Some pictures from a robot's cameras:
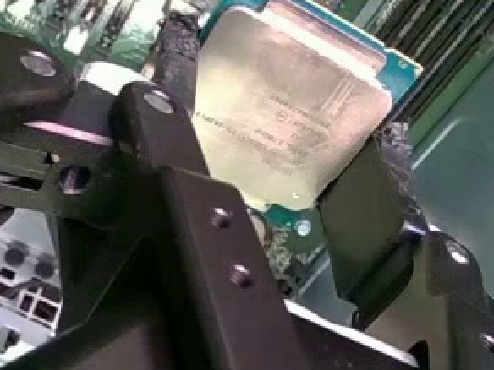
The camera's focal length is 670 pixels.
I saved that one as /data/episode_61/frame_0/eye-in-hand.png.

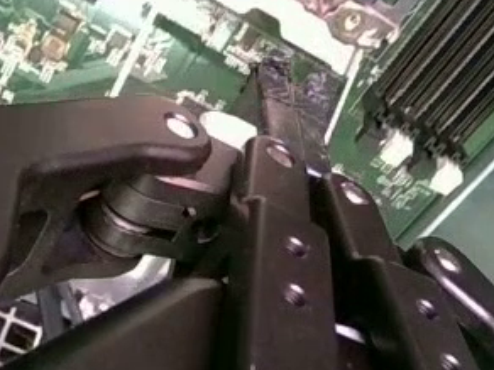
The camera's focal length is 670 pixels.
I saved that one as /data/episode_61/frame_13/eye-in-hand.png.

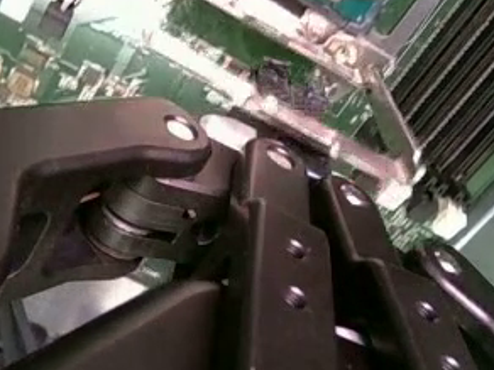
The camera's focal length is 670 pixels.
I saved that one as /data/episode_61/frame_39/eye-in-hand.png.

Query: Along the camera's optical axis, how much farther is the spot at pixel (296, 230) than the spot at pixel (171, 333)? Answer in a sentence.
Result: I'd say 2.2 cm.
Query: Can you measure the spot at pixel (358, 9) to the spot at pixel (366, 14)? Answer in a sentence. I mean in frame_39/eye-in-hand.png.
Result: They're about 0.4 cm apart.
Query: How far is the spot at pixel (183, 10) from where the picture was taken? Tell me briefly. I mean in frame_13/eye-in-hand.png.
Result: Approximately 20.2 cm.
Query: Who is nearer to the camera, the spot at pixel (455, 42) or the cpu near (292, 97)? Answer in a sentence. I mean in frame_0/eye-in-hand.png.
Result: The cpu near (292, 97) is closest.
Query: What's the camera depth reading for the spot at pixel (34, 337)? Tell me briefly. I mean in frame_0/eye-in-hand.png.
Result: Looks like 25.7 cm.
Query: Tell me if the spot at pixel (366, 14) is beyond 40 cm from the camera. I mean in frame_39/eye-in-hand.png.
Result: nope
